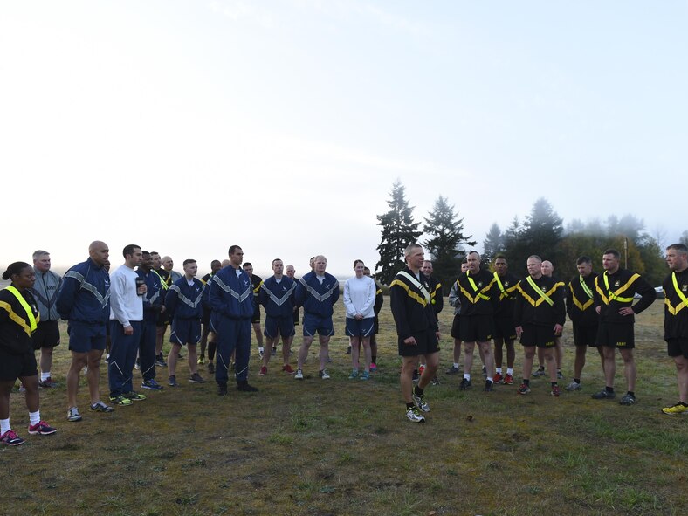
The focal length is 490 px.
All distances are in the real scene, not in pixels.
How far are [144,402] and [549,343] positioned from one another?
21.2 feet

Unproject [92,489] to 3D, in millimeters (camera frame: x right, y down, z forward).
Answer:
(-2172, 2006, 4357)

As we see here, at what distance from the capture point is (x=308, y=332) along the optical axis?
942 centimetres

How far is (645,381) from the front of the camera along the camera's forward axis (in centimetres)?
919

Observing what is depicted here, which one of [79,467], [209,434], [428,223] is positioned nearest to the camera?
[79,467]

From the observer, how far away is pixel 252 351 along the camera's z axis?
43.2 feet

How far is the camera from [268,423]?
641 centimetres

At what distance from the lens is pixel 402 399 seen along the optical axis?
25.2 ft

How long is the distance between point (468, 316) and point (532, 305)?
108 cm

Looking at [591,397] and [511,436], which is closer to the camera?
[511,436]

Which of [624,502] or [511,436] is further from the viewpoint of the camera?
[511,436]

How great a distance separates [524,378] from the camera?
809 cm

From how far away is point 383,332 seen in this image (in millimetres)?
17151

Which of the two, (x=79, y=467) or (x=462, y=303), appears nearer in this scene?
(x=79, y=467)

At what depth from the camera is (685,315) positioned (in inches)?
256

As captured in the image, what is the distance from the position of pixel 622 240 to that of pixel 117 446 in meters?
71.1

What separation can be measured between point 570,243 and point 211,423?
6317 cm

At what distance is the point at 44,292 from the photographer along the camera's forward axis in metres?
8.57

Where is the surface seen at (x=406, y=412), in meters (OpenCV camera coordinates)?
(0.86, 2.13, 6.79)

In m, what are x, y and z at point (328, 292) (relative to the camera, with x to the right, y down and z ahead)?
(-0.29, 0.66, 9.58)

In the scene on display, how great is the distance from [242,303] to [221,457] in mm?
3433

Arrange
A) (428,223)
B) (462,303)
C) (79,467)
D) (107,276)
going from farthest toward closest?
(428,223) → (462,303) → (107,276) → (79,467)

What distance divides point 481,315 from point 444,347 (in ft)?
19.0
